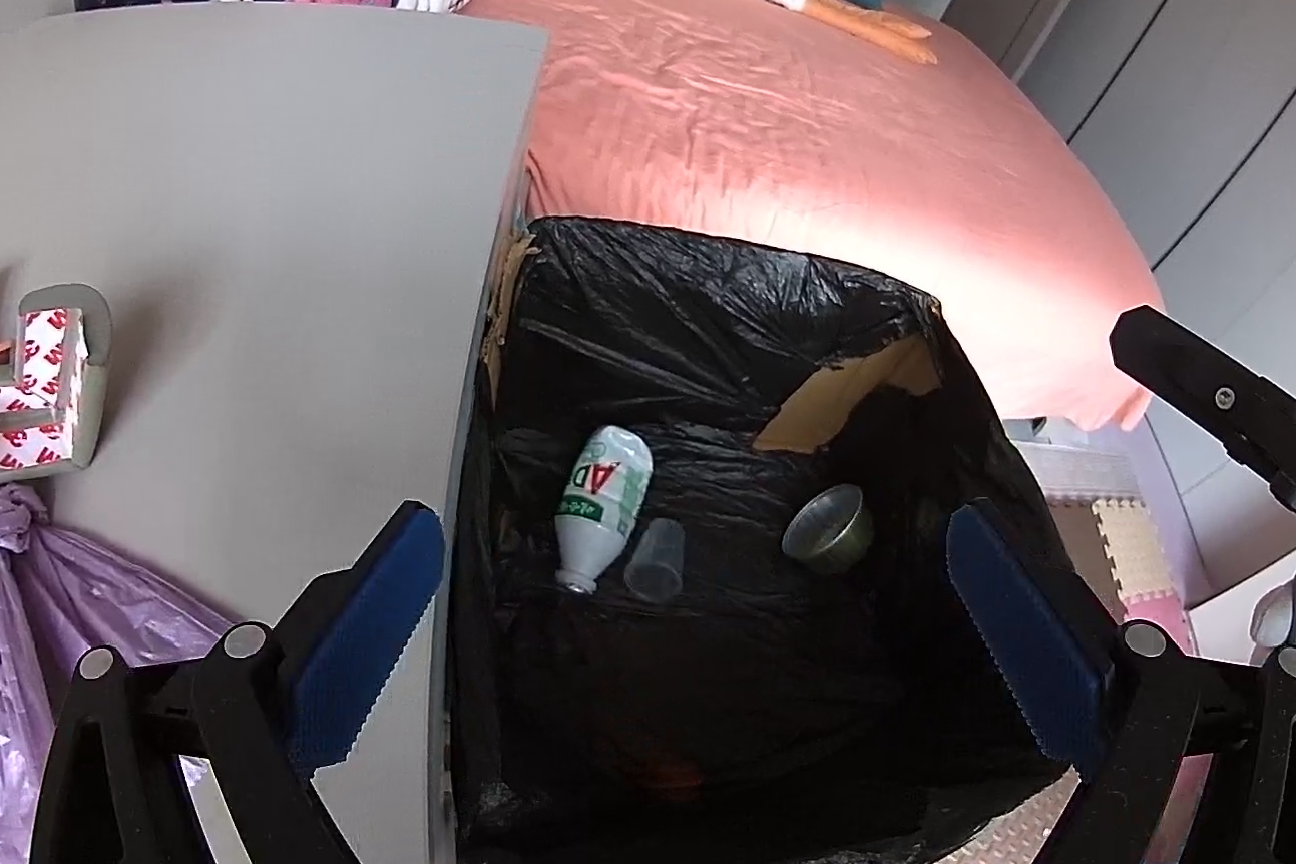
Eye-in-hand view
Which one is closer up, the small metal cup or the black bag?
the black bag
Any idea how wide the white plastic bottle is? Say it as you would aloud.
six centimetres
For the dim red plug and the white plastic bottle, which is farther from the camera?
the white plastic bottle
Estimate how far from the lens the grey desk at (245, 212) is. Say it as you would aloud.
twenty centimetres
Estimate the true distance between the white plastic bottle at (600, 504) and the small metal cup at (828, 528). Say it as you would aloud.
twenty centimetres
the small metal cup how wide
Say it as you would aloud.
eight centimetres
